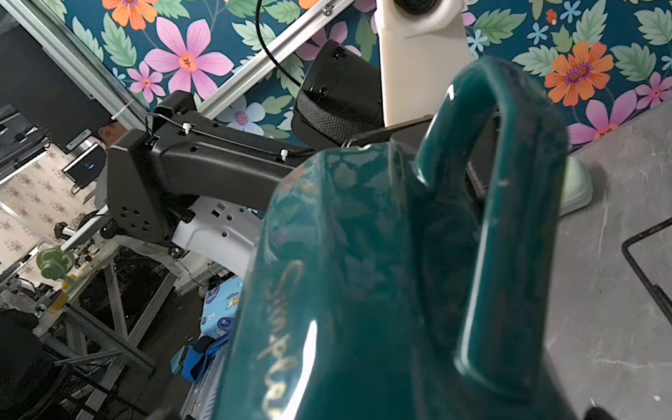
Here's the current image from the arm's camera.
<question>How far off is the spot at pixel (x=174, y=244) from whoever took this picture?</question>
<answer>453 millimetres</answer>
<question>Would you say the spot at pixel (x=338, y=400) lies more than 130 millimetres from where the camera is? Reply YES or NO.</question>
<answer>NO</answer>
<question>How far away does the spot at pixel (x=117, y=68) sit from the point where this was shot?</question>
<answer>741 millimetres</answer>
